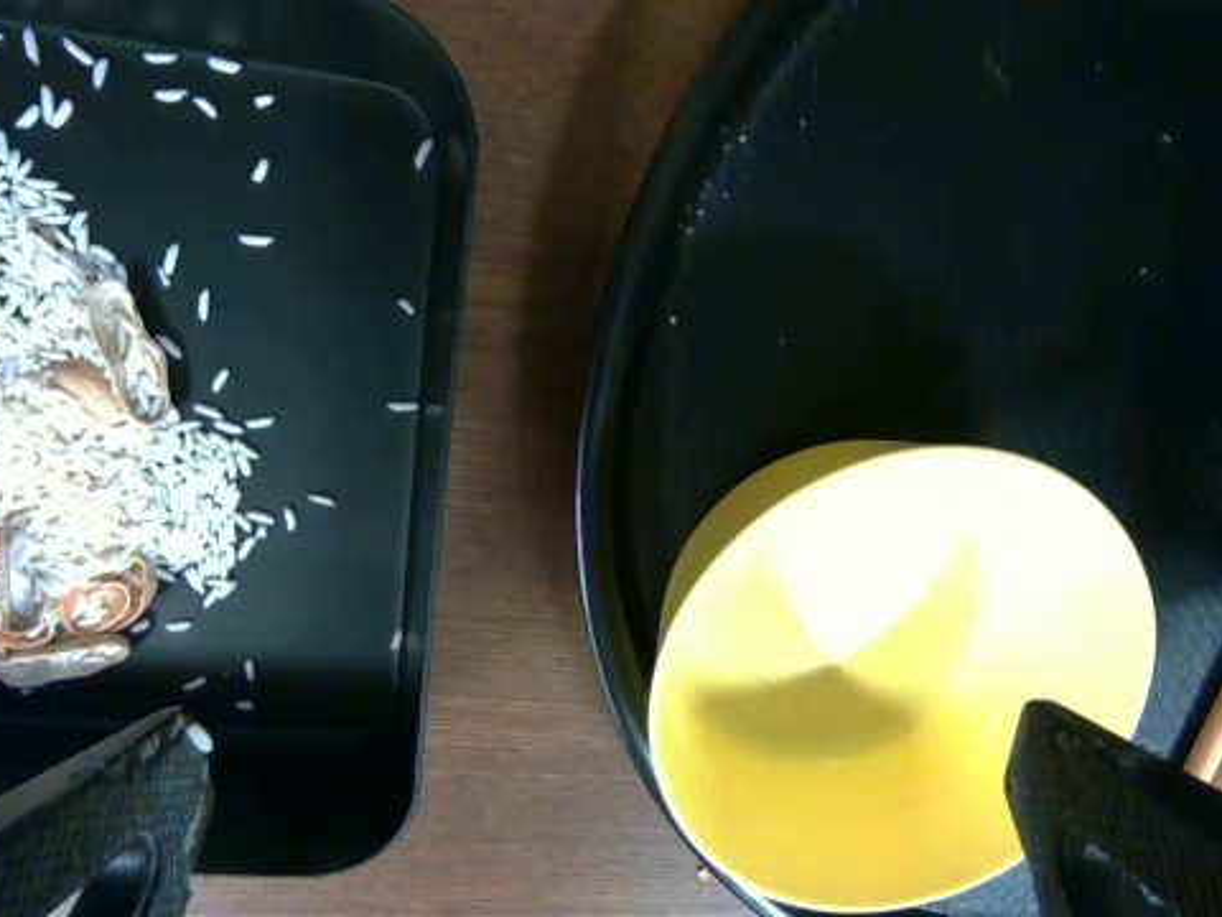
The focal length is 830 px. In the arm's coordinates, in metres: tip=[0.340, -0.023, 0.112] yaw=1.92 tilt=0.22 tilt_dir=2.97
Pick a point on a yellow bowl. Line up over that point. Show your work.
Yellow bowl: at (910, 589)
Going straight down, the gripper lands at: (558, 467)
Error right in the picture: about 0.093 m
Error up in the picture: about -0.033 m
Picture right, in the arm's axes = (cos(yaw), sin(yaw)) = (cos(1.92), sin(1.92)) = (-0.342, 0.940)
Picture up, in the arm's axes = (-sin(yaw), cos(yaw)) = (-0.940, -0.342)
Move = error right * picture right + error up * picture up = 0.093 * (-0.342, 0.940) + (-0.033) * (-0.940, -0.342) = (-0.001, 0.099) m
New position = tip + move = (0.340, -0.023) + (-0.001, 0.099) = (0.339, 0.076) m
Distance to move = sqrt((-0.001)^2 + 0.099^2) = 0.099 m
Lined up to begin with (within 0.02 m)? 0.099 >= 0.02, so no
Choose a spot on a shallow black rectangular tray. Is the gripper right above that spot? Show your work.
Shallow black rectangular tray: at (316, 340)
Going straight down, the gripper lands at: (558, 467)
Error right in the picture: about -0.057 m
Error up in the picture: about 0.034 m
Picture right, in the arm's axes = (cos(yaw), sin(yaw)) = (cos(1.92), sin(1.92)) = (-0.342, 0.940)
Picture up, in the arm's axes = (-sin(yaw), cos(yaw)) = (-0.940, -0.342)
Move = error right * picture right + error up * picture up = -0.057 * (-0.342, 0.940) + 0.034 * (-0.940, -0.342) = (-0.012, -0.065) m
New position = tip + move = (0.340, -0.023) + (-0.012, -0.065) = (0.328, -0.088) m
Distance to move = sqrt((-0.012)^2 + (-0.065)^2) = 0.066 m
Lined up (within 0.02 m)? 0.066 >= 0.02, so no
